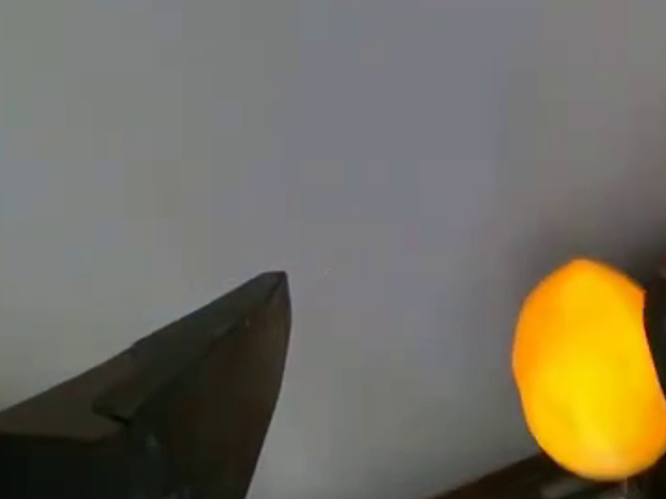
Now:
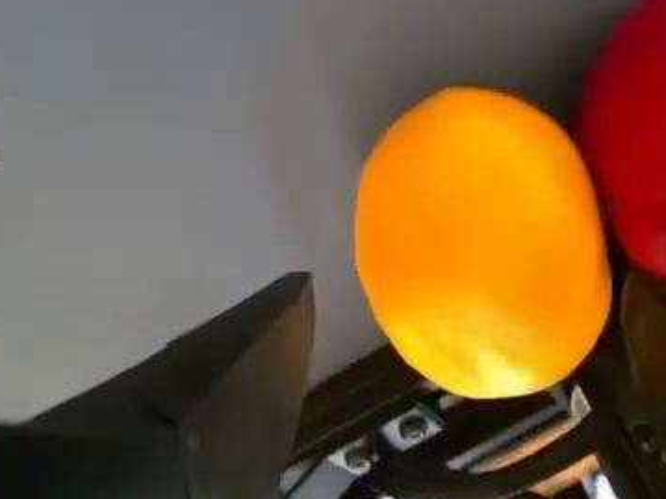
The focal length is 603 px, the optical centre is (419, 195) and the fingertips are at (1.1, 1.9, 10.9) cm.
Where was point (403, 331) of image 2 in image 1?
[536, 406]
